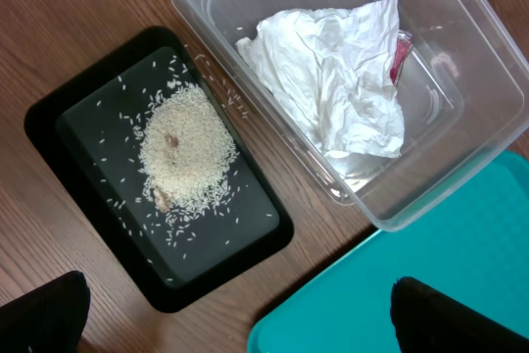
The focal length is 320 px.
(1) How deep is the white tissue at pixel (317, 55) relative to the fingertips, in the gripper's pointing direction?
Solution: Still 10.8 inches.
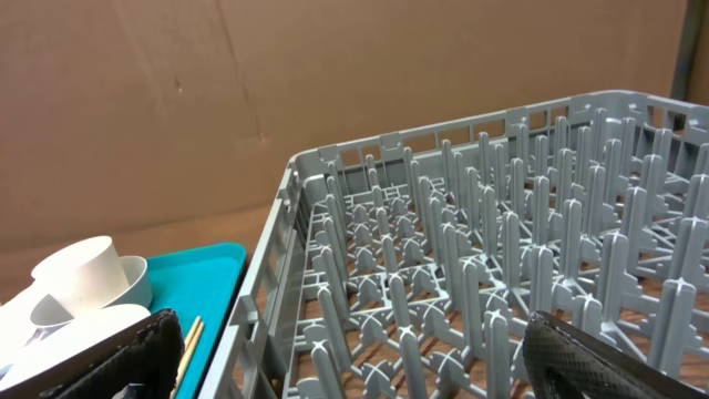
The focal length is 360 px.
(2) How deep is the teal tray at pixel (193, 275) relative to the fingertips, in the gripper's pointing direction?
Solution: Still 12.6 inches.
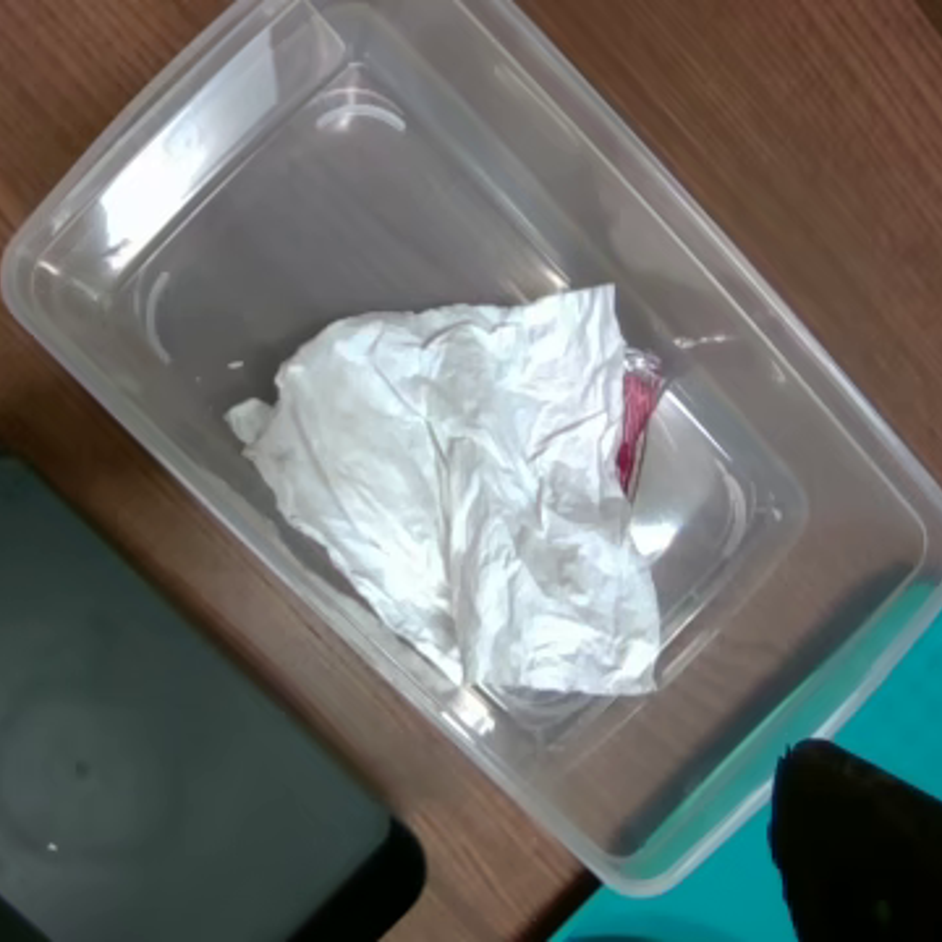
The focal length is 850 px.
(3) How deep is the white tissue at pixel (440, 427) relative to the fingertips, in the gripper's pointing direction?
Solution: Still 9.4 inches.
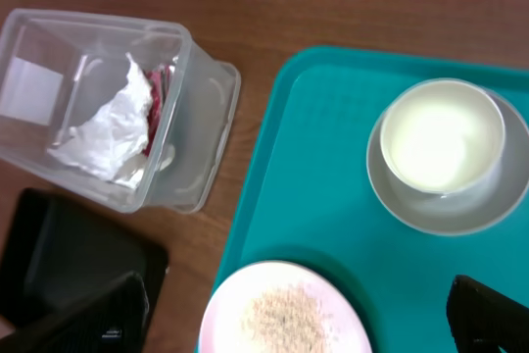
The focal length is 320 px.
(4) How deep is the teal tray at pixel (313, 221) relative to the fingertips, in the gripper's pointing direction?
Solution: Still 8.2 inches.
